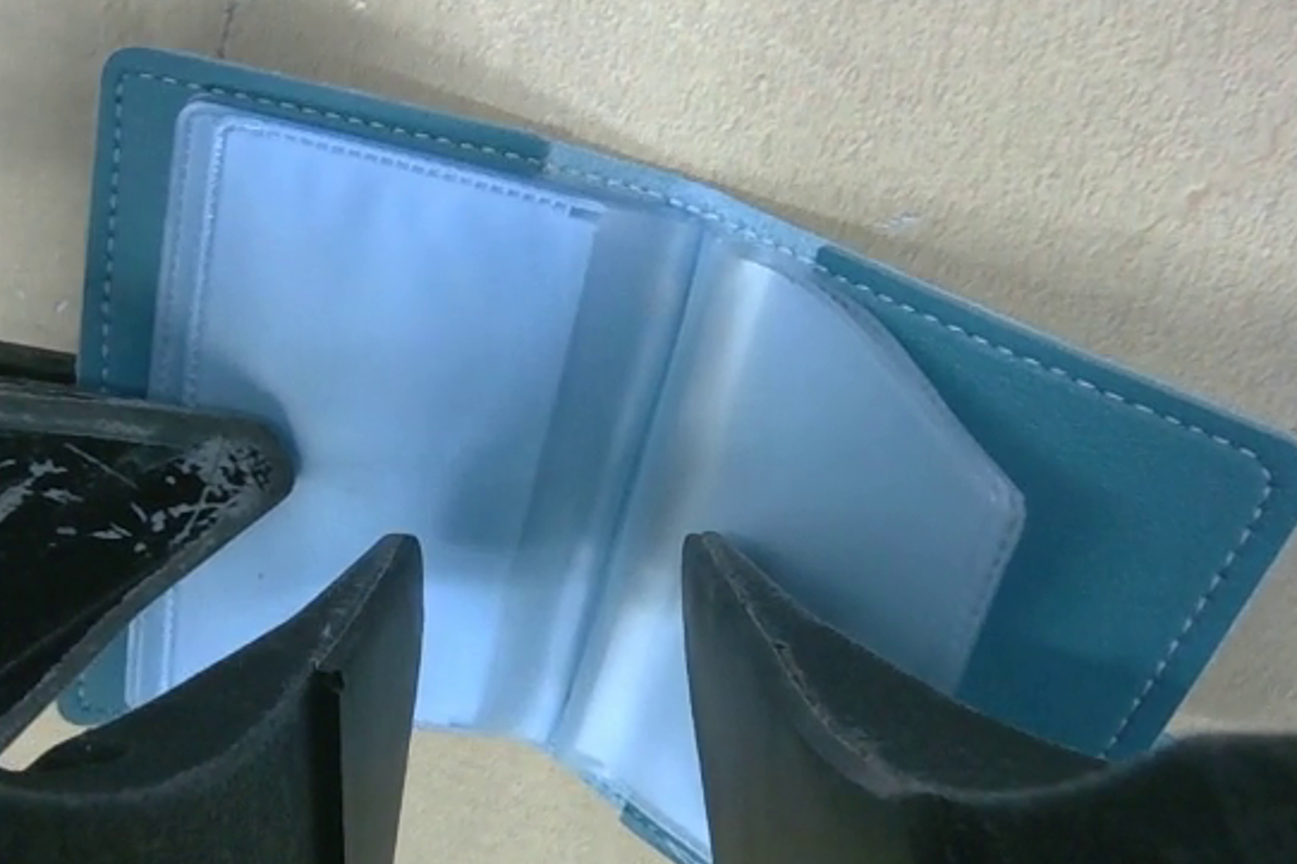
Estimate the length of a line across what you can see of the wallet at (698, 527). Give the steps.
Actual size ≈ 15.5 cm
Edges: (81, 370), (1210, 657)
Size in the image = √((1210 − 81)² + (657 − 370)²) = 1165 px
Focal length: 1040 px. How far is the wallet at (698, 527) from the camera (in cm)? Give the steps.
Depth = focal length × actual size / size in the image = 1040 × 15.5 / 1165 = 13.8 cm
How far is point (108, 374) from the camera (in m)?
0.143
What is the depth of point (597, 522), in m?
0.160
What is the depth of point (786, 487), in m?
0.141
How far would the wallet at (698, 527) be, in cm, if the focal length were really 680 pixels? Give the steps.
Depth = focal length × actual size / size in the image = 680 × 15.5 / 1165 = 9.0 cm
